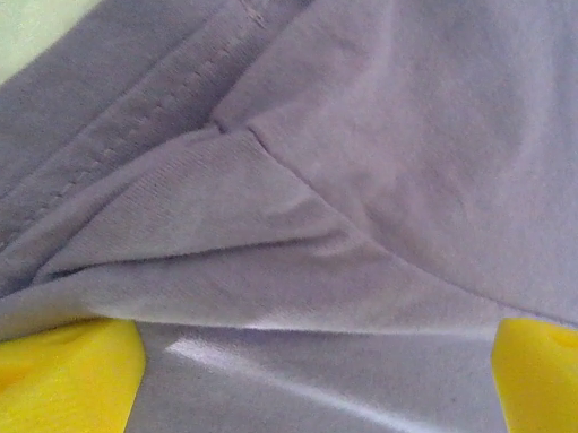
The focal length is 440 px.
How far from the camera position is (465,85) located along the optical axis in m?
0.118

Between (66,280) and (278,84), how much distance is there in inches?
2.31

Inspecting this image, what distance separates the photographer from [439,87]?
118 millimetres

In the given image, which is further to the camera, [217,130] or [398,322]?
[398,322]

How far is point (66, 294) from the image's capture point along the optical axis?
3.37 inches

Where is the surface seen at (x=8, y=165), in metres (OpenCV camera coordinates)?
(-0.051, -0.009, 0.082)

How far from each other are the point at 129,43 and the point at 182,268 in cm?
4.7

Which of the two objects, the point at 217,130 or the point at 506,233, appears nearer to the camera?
the point at 217,130

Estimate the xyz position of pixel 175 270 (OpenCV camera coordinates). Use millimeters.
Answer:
(-24, 12, 97)

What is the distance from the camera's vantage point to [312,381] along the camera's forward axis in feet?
0.421

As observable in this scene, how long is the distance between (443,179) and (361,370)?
2.42 inches

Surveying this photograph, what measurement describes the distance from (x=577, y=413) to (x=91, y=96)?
0.098 metres

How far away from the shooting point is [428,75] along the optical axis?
0.117 metres

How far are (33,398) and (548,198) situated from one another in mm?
147

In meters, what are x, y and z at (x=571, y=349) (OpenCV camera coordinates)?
(0.049, 0.023, 0.074)

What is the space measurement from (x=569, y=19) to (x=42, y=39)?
5.53 inches

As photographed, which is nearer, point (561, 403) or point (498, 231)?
point (561, 403)

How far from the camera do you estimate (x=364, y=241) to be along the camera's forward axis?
122mm

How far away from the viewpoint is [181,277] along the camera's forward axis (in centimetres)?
9.7

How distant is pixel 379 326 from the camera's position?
0.413ft

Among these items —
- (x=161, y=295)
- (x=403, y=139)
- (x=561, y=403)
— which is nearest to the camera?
(x=561, y=403)

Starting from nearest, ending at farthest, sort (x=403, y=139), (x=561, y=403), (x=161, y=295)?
(x=561, y=403) → (x=161, y=295) → (x=403, y=139)

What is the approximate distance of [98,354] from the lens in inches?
3.28
